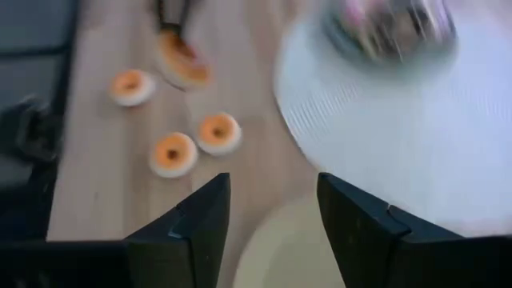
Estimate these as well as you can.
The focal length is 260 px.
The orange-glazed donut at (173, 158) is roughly five centimetres across.
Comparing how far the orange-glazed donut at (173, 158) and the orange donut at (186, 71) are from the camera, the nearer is the orange donut.
